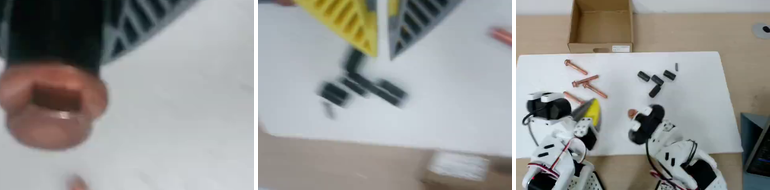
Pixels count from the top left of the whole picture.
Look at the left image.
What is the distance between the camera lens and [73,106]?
9.9 cm

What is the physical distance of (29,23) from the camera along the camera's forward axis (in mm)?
105

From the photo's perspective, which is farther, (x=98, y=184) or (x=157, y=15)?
(x=98, y=184)

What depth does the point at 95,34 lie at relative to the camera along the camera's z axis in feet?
0.370

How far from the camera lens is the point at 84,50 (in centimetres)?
10.5

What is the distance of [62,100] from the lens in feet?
0.324

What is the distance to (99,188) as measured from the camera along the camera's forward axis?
0.233 m

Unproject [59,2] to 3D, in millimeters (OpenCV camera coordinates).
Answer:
(-26, -36, 108)

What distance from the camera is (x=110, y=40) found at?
12.2cm

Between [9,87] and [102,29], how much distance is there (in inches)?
1.79

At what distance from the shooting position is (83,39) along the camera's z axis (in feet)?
0.348

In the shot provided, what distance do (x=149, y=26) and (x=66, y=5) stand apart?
34mm

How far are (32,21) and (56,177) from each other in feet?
0.553

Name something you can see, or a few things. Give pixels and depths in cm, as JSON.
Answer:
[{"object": "black sleeve", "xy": [54, 16], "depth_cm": 10.5}]

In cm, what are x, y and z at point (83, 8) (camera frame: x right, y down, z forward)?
(-1.7, -3.4, 11.1)
